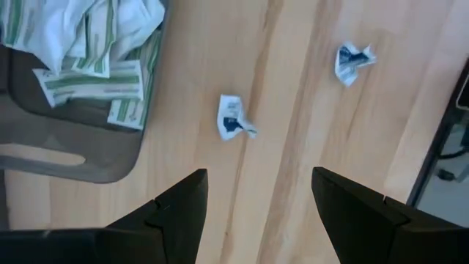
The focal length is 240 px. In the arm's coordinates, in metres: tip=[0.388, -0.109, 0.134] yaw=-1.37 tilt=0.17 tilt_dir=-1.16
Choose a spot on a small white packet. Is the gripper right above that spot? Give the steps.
Small white packet: at (231, 122)
Spot straight below the gripper: (224, 113)
Offset right in the image ≈ 0.007 m
Offset up in the image ≈ -0.009 m
Image right, in the arm's axes = (cos(yaw), sin(yaw)) = (cos(-1.37), sin(-1.37)) = (0.199, -0.980)
Image up, in the arm's axes = (-sin(yaw), cos(yaw)) = (0.980, 0.199)
Move = offset right · image right + offset up · image up = 0.007 · (0.199, -0.980) + (-0.009) · (0.980, 0.199) = (-0.007, -0.009) m
New position = tip + move = (0.388, -0.109) + (-0.007, -0.009) = (0.381, -0.118) m
Length of the move = √((-0.007)² + (-0.009)²) = 0.011 m
Lined up (within 0.02 m)? 0.011 < 0.02, so yes
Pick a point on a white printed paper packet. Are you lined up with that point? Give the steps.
White printed paper packet: at (72, 85)
Spot straight below the gripper: (224, 113)
Offset right in the image ≈ -0.129 m
Offset up in the image ≈ 0.031 m
Image right, in the arm's axes = (cos(yaw), sin(yaw)) = (cos(-1.37), sin(-1.37)) = (0.199, -0.980)
Image up, in the arm's axes = (-sin(yaw), cos(yaw)) = (0.980, 0.199)
Move = offset right · image right + offset up · image up = -0.129 · (0.199, -0.980) + 0.031 · (0.980, 0.199) = (0.005, 0.133) m
New position = tip + move = (0.388, -0.109) + (0.005, 0.133) = (0.393, 0.024) m
Length of the move = √(0.005² + 0.133²) = 0.133 m
Lined up (within 0.02 m)? 0.133 ≥ 0.02, so no
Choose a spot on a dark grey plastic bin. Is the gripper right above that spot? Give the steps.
Dark grey plastic bin: at (69, 128)
Spot straight below the gripper: (224, 113)
Offset right in the image ≈ -0.145 m
Offset up in the image ≈ -0.009 m
Image right, in the arm's axes = (cos(yaw), sin(yaw)) = (cos(-1.37), sin(-1.37)) = (0.199, -0.980)
Image up, in the arm's axes = (-sin(yaw), cos(yaw)) = (0.980, 0.199)
Move = offset right · image right + offset up · image up = -0.145 · (0.199, -0.980) + (-0.009) · (0.980, 0.199) = (-0.038, 0.140) m
New position = tip + move = (0.388, -0.109) + (-0.038, 0.140) = (0.350, 0.031) m
Length of the move = √((-0.038)² + 0.140²) = 0.145 m
Lined up (within 0.02 m)? 0.145 ≥ 0.02, so no
